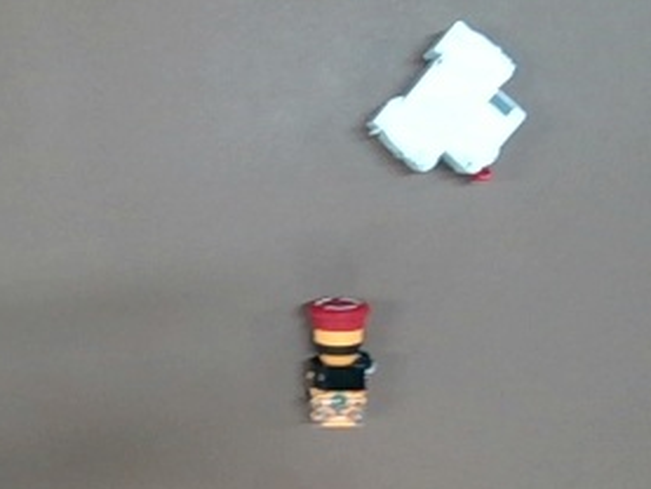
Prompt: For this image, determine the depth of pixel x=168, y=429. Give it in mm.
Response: 579 millimeters

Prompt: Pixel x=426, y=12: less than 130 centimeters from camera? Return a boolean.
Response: true

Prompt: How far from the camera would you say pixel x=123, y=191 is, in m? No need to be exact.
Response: 0.56 meters

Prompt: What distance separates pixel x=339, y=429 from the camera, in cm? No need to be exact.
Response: 59 centimeters

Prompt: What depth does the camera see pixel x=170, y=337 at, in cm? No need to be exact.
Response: 57 centimeters

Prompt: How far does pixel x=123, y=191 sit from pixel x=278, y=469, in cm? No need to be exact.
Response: 21 centimeters

